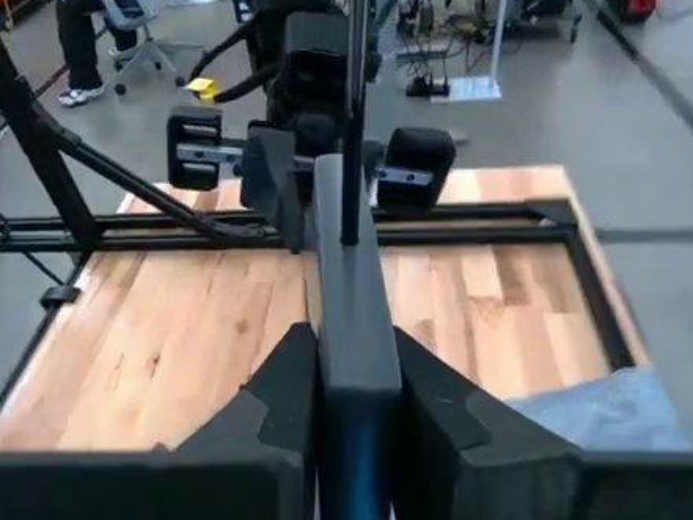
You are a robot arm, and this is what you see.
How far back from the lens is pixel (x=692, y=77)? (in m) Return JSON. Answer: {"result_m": 2.889}
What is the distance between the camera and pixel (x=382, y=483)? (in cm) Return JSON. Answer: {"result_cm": 8.5}
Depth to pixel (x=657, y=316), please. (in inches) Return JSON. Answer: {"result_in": 67.9}
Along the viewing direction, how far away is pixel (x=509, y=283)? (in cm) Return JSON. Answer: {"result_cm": 70.8}
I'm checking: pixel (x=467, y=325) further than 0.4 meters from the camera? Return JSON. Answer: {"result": true}
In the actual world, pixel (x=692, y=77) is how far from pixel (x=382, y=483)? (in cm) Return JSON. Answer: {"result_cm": 350.5}
